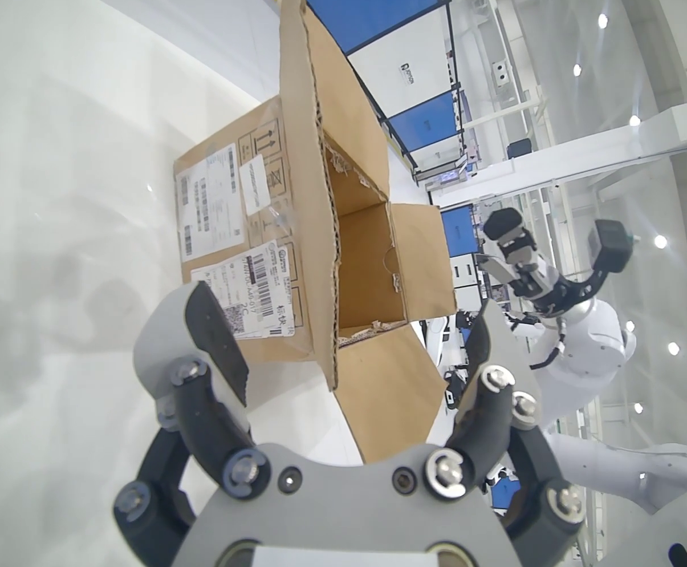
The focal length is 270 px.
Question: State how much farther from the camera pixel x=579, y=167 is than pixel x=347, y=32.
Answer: about 300 centimetres

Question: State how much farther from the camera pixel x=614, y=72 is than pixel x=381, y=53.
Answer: about 183 centimetres

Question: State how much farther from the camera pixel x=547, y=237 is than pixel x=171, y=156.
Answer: about 677 centimetres

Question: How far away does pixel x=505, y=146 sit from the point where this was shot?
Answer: about 645 centimetres

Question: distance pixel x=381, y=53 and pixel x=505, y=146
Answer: about 518 centimetres

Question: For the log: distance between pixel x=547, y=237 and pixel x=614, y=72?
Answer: about 380 centimetres

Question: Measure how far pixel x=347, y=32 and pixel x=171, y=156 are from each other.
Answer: about 311 centimetres

